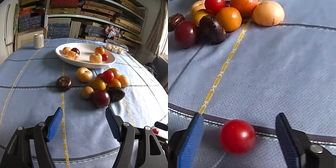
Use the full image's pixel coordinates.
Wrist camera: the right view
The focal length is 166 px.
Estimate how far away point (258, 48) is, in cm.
20.5
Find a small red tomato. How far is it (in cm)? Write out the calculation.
Pixel: (238, 135)
Edge pixels: (219, 134), (256, 138)
Apparent size = sqrt((256 - 219)**2 + (138 - 134)**2) = 37 px
True size ~ 2.6 cm
Depth = focal length * true size / apparent size = 166 * 2.6 / 37 = 11.7 cm
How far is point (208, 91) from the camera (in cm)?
17.2
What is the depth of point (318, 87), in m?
0.148
